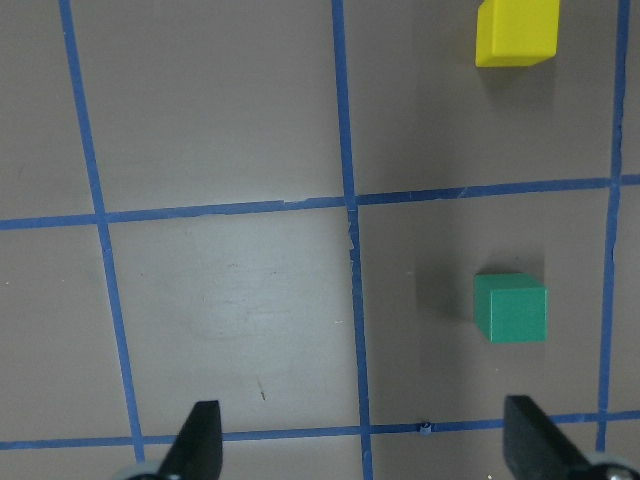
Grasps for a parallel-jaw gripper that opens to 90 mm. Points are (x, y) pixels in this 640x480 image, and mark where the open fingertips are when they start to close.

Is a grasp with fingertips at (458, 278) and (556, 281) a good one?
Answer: Yes

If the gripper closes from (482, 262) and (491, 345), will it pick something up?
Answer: Yes

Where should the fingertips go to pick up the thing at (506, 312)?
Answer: [[459, 298], [552, 289]]

